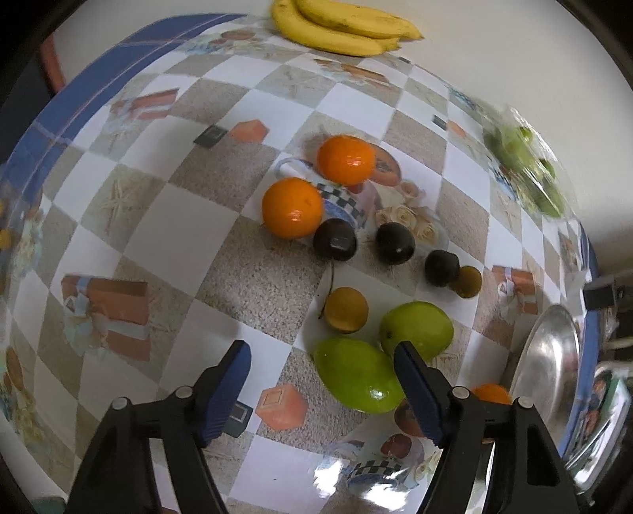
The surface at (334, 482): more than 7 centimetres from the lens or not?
Yep.
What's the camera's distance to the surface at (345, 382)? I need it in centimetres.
Around 11.5 centimetres.
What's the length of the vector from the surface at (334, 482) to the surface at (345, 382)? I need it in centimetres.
Around 9.0 centimetres.
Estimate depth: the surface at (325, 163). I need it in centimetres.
Around 14.6 centimetres.
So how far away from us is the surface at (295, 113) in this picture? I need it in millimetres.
Around 176 millimetres.
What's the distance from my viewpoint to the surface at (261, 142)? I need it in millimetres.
Around 164 millimetres.
